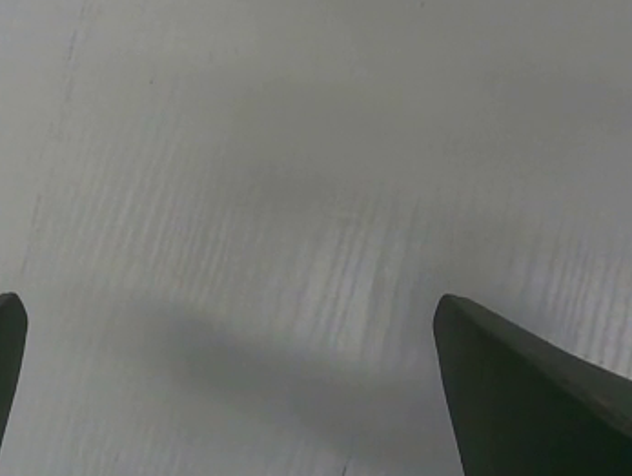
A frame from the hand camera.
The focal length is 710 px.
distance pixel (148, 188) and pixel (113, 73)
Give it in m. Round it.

0.04 metres

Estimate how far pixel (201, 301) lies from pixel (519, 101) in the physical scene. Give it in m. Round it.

0.11 metres

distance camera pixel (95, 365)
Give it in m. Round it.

0.22 metres

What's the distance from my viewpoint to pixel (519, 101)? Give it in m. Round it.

0.21 metres

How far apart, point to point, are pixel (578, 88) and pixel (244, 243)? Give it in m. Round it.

0.11 metres

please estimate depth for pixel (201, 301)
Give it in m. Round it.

0.22 metres

